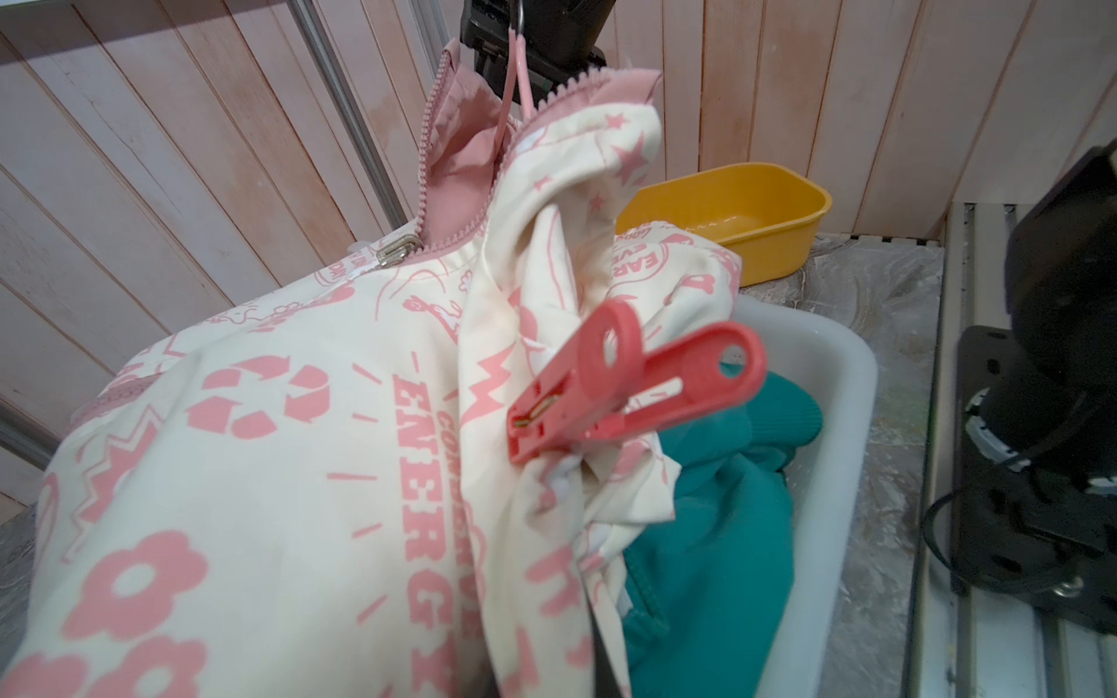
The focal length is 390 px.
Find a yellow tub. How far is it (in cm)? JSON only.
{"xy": [754, 210], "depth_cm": 47.1}
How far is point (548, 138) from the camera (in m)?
0.110
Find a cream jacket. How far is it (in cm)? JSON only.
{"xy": [271, 484], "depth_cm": 7.8}
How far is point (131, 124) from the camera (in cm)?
44.0
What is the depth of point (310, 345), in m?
0.106
